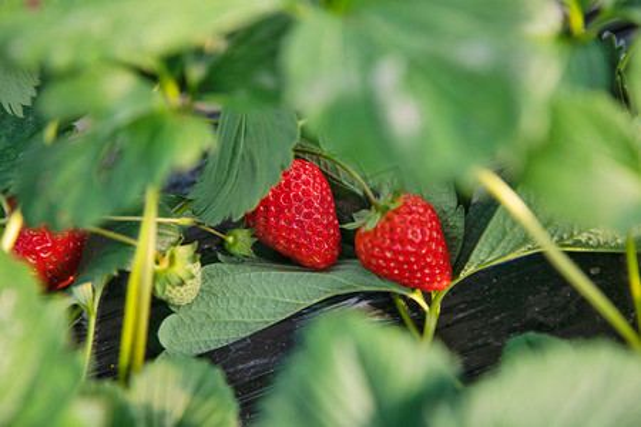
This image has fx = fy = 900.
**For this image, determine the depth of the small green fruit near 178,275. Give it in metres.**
Approximately 0.309 metres.

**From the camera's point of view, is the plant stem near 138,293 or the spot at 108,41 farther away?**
The plant stem near 138,293.

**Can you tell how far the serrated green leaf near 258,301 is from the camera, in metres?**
Approximately 0.322 metres.

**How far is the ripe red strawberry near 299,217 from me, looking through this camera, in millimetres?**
Approximately 333 millimetres.

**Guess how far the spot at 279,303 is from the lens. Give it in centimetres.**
Approximately 32.1 centimetres.

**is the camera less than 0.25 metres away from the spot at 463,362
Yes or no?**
No.

